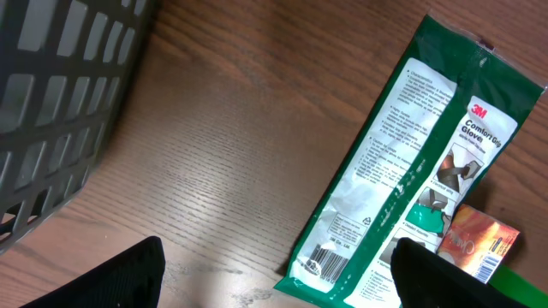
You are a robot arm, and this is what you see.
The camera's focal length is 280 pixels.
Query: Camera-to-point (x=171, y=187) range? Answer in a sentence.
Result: Point (x=171, y=187) appears at a camera distance of 0.27 meters.
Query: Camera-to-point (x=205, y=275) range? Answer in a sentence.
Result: Point (x=205, y=275) appears at a camera distance of 0.29 meters.
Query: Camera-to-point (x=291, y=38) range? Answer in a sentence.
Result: Point (x=291, y=38) appears at a camera distance of 0.25 meters.
